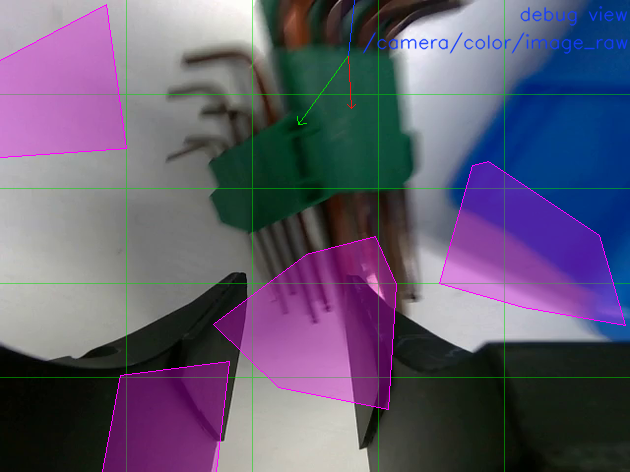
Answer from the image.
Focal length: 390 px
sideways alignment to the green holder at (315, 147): right by 8 millimetres
